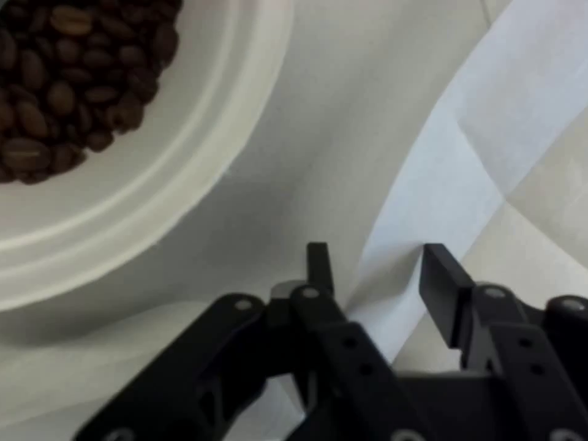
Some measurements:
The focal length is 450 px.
From the spot at x=561, y=98, how far is the spot at x=111, y=27, in cm? Just the number.

17.2

In this image, which is closer: the spot at x=111, y=27 or the spot at x=561, y=98?

spot at x=111, y=27

What's the depth of the spot at x=143, y=96 in this frame, in cm? Just the number.

13.6

camera to the spot at x=530, y=63 distance pls
Answer in cm. Just the number.

17.8

The spot at x=350, y=243 — depth, in cm? Just the number.

18.2

Looking at this photo, what's the depth of the spot at x=535, y=169, in cm? Just the number.

19.4

Give me the range from the camera to the spot at x=169, y=251. Answer in cm. Just the number.

16.3

